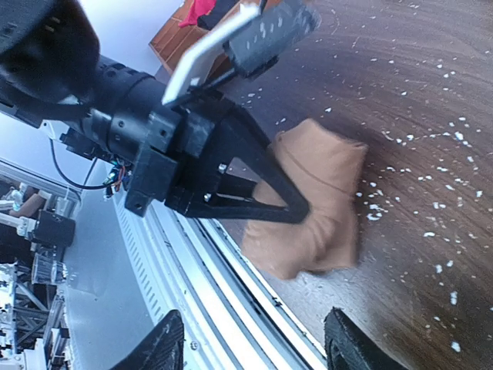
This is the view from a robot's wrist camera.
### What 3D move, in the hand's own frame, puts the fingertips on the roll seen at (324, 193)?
Right: 4.2 centimetres / up: 2.2 centimetres / forward: 7.2 centimetres.

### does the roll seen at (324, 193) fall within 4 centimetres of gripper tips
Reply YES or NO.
NO.

